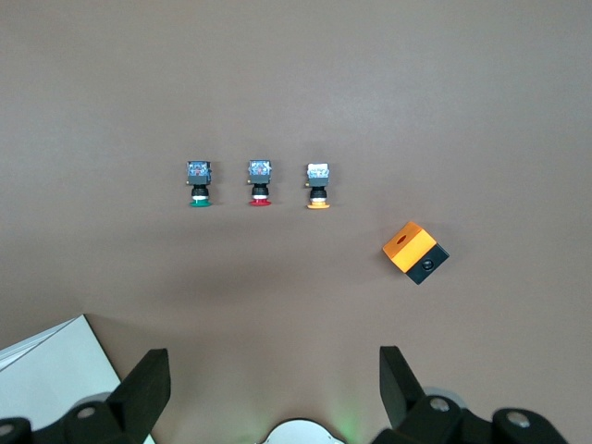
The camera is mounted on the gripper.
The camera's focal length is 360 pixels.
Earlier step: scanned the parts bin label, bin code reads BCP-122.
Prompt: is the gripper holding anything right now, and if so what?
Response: nothing, the jaws are empty

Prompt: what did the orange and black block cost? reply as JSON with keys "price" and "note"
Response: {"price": null, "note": "can't tell the price from a photo"}

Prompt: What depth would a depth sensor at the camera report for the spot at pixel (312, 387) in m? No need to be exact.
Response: 0.71

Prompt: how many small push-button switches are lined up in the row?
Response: There are three push-button switches in the row.

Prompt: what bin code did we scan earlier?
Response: BCP-122

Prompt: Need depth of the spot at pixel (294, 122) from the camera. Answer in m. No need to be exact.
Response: 0.62

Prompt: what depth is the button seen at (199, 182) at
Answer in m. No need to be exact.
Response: 0.61

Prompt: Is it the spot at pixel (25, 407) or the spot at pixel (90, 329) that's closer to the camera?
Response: spot at pixel (25, 407)

